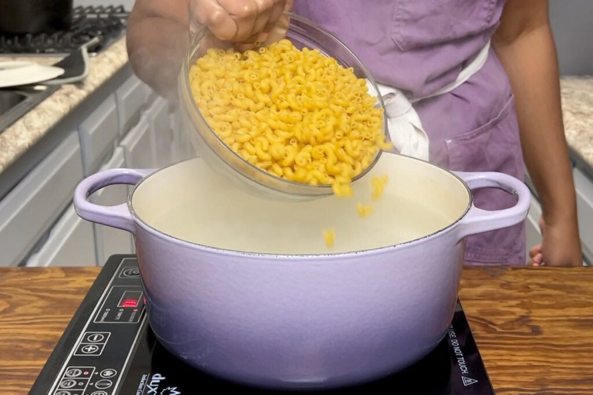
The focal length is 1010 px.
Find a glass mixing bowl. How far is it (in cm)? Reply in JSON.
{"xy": [233, 159], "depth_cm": 83.0}
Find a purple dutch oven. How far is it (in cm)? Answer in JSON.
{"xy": [291, 277], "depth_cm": 70.6}
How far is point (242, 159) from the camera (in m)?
0.82
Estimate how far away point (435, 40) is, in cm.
112.8
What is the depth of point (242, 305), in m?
0.72
